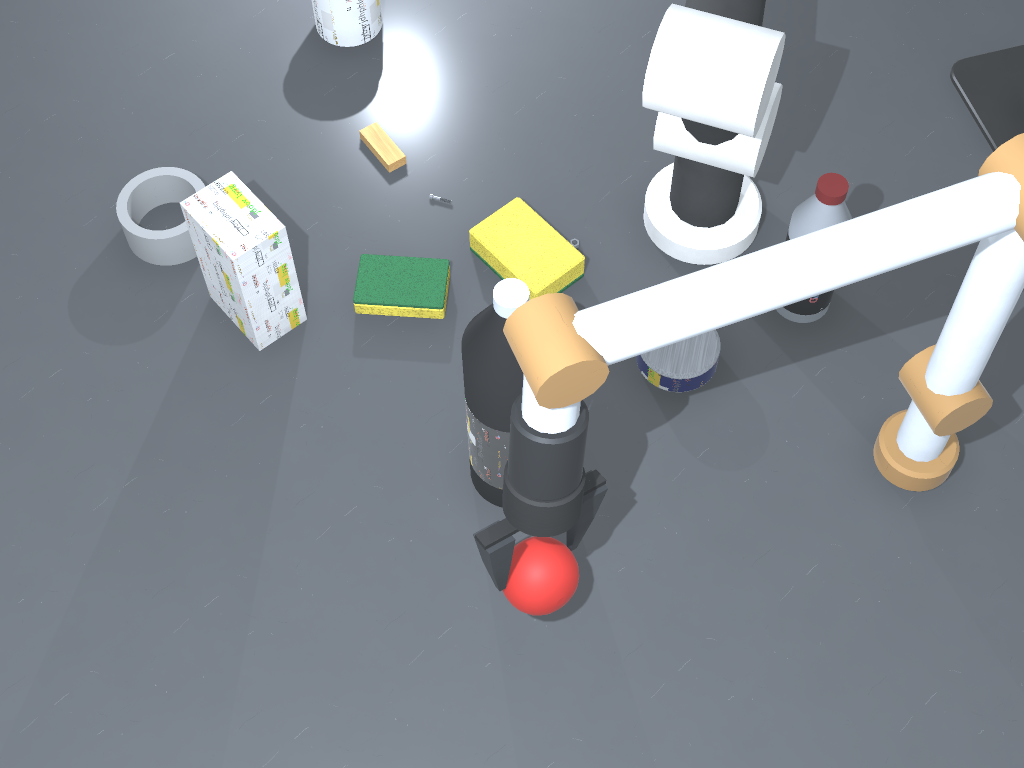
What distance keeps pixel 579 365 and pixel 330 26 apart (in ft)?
2.69

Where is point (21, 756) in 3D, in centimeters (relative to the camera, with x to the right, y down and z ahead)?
(-44.2, 33.6, 131.4)

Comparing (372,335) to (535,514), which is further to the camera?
(372,335)

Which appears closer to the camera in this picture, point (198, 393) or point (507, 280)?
point (507, 280)

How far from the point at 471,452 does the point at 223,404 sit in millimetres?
285

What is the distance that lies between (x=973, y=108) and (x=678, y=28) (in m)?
0.55

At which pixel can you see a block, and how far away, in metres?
[382, 147], 1.659 metres

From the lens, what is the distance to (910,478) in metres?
1.42

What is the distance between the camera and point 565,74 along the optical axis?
5.681ft

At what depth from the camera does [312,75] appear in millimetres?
1735

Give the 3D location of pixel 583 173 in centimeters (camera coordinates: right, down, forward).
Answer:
(8.1, -23.9, 165.4)

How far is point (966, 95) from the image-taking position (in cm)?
169.5

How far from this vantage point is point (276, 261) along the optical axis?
4.738 feet

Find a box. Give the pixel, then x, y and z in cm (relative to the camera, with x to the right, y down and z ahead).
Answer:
[245, 259], at (-25.7, -12.0, 140.7)

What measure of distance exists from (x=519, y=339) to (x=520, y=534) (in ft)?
1.25

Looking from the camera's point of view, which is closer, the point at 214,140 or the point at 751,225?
the point at 751,225

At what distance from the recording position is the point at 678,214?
5.163 ft

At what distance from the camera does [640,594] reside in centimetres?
138.9

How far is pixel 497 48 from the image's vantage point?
69.06 inches
